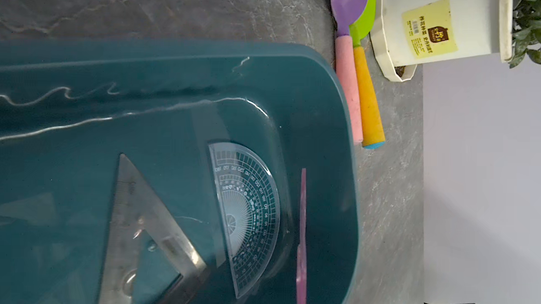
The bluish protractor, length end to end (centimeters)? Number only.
9.6
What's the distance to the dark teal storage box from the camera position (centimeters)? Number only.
20.5
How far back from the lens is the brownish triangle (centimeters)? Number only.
14.3
